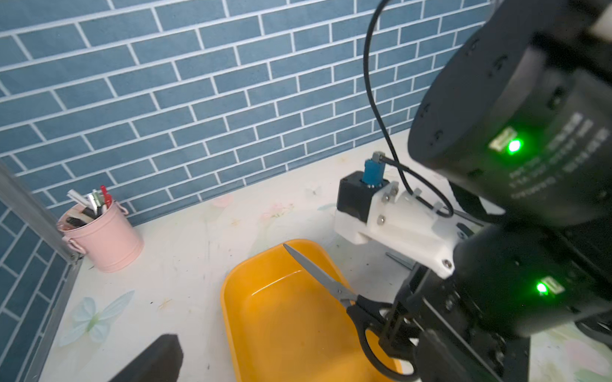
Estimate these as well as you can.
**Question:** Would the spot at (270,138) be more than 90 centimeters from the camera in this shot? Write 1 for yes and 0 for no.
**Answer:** 0

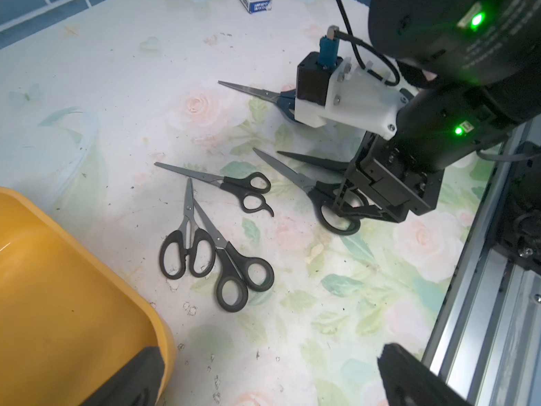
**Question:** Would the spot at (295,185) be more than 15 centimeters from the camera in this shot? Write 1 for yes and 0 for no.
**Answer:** 1

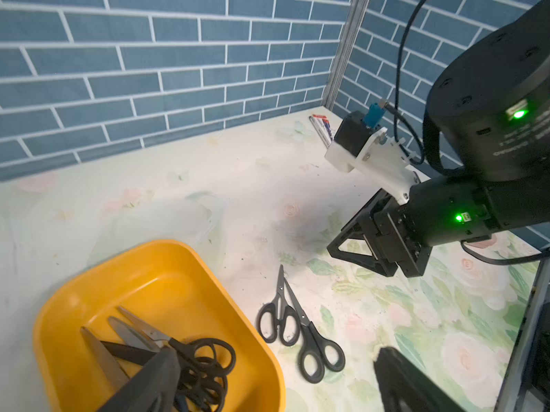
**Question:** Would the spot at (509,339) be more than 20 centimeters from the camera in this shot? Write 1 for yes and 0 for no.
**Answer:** 1

